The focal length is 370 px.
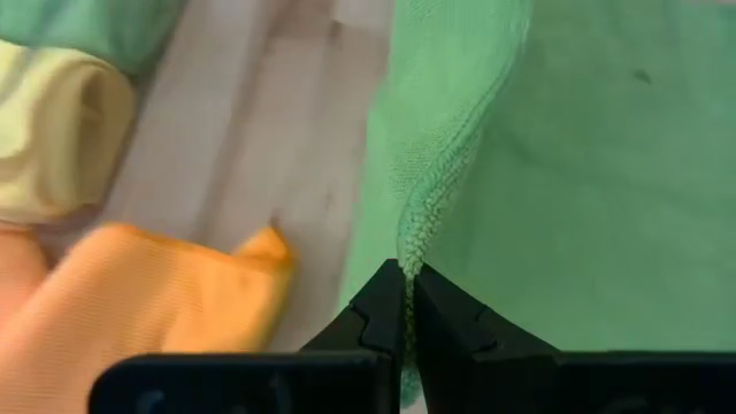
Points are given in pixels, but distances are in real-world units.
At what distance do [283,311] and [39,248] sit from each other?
0.480ft

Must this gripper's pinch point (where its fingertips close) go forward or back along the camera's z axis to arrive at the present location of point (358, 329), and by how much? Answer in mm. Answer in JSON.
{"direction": "back", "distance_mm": 44}

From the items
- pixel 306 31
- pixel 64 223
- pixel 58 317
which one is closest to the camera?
pixel 58 317

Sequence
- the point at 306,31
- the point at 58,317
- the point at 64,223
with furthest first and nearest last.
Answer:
the point at 306,31
the point at 64,223
the point at 58,317

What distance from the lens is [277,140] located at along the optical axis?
0.24 metres

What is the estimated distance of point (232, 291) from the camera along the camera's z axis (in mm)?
193

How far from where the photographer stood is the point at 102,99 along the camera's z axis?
208mm

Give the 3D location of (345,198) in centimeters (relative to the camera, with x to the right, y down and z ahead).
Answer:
(-1.6, -0.7, 22.8)

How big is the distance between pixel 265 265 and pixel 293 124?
0.309 ft

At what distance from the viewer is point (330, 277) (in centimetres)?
21.6

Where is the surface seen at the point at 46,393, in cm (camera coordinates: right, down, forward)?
(-14.9, 8.4, 16.9)

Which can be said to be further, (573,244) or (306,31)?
(306,31)

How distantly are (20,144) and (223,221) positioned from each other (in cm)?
10.0

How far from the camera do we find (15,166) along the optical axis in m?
0.18

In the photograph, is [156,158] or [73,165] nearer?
[73,165]

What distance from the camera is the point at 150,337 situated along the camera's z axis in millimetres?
193

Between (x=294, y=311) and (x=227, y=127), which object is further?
(x=227, y=127)

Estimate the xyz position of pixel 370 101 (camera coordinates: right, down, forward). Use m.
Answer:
(0.000, -0.071, 0.243)

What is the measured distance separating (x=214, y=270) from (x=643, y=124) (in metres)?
0.28

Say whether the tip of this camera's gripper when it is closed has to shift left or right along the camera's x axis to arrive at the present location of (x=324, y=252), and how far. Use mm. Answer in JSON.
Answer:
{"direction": "left", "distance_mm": 37}

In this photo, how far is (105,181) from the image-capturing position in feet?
0.73

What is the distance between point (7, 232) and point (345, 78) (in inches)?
8.42

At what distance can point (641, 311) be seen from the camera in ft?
0.70

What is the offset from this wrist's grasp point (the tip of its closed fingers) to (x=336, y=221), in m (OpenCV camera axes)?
(-0.031, -0.013, 0.115)

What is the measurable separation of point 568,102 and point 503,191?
0.257 feet

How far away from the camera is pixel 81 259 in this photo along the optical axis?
0.612 ft

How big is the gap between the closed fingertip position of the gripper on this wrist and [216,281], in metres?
0.13
